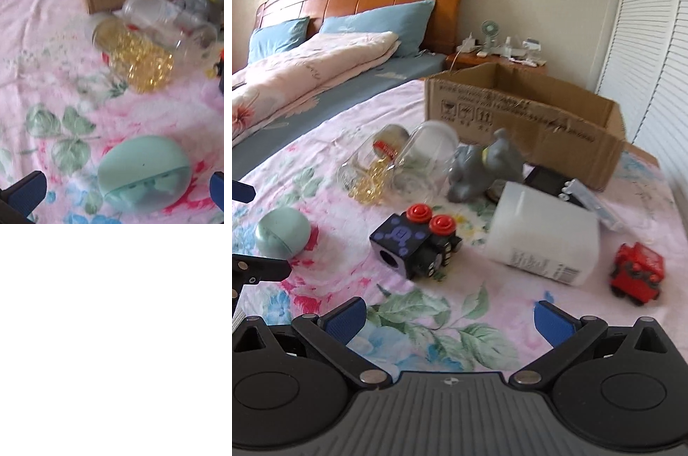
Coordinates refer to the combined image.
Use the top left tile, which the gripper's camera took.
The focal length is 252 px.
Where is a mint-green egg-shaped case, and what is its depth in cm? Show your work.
Pixel: (143, 174)
Endpoints: (98, 188), (189, 162)
Size in pixels = sqrt((189 - 98)**2 + (188 - 162)**2) = 95 px
Actual size ~ 5.6 cm
Depth = focal length * actual size / size in pixels = 252 * 5.6 / 95 = 14.9 cm
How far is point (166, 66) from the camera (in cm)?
20.6
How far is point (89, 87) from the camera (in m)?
0.225
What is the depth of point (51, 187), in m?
0.166
